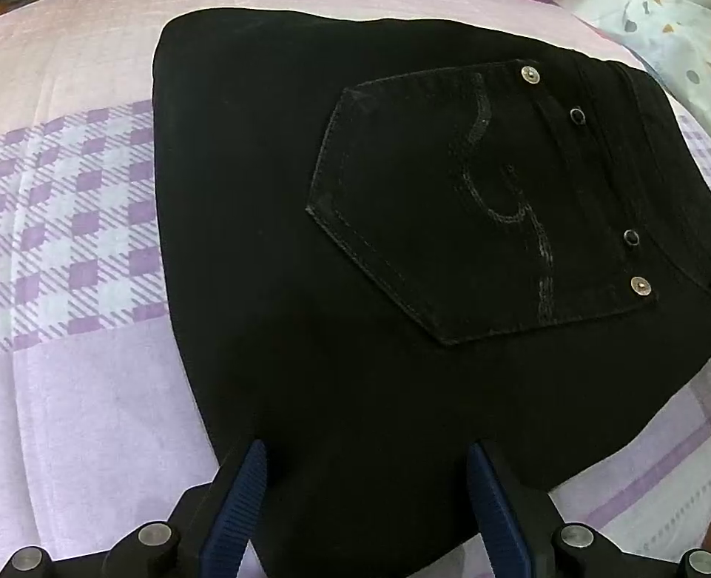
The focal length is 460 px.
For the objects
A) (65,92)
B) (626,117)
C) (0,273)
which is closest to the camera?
(0,273)

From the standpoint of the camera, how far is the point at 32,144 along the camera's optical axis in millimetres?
186

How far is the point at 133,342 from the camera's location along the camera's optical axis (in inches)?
5.77

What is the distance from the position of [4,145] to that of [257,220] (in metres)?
0.177

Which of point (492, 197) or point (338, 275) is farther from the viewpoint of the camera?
point (492, 197)

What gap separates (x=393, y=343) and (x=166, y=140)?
0.106m

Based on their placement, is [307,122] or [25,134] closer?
[307,122]

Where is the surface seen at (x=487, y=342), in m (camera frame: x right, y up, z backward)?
(0.039, -0.015, -0.130)

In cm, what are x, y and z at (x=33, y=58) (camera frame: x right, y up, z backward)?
(-21.8, 16.3, -22.5)

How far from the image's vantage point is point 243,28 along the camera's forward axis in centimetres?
16.2

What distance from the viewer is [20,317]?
141 millimetres

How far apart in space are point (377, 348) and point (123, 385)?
0.285 feet

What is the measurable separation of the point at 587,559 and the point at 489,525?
0.028 metres

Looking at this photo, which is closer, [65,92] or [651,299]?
[651,299]

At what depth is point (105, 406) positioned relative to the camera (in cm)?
13.2

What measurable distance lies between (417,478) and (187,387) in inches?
3.18

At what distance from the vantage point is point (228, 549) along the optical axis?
0.075m

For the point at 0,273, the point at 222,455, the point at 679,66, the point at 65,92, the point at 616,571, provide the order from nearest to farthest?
1. the point at 616,571
2. the point at 222,455
3. the point at 0,273
4. the point at 65,92
5. the point at 679,66

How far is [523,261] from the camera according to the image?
0.147 metres

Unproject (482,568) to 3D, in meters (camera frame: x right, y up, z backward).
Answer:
(0.042, -0.092, -0.127)

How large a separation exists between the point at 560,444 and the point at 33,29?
41.7cm

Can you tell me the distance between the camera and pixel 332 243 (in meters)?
0.135

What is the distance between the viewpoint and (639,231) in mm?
166
